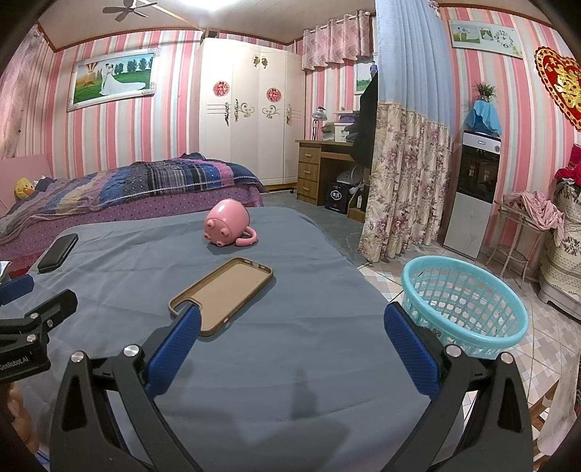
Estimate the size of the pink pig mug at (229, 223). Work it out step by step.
Actual size ≈ 8.9 cm
Opposite edges: (229, 198), (230, 244)
Size in pixels = √((230 − 229)² + (244 − 198)²) = 46 px
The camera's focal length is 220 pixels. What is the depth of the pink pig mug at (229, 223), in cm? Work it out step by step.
Distance = focal length × actual size ÷ size in pixels = 220 × 8.9 ÷ 46 = 42.6 cm
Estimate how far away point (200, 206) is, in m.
1.25
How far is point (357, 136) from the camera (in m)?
1.82
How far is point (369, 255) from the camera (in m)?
1.29
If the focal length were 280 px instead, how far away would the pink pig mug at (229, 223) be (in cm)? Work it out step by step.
Distance = focal length × actual size ÷ size in pixels = 280 × 8.9 ÷ 46 = 54.2 cm
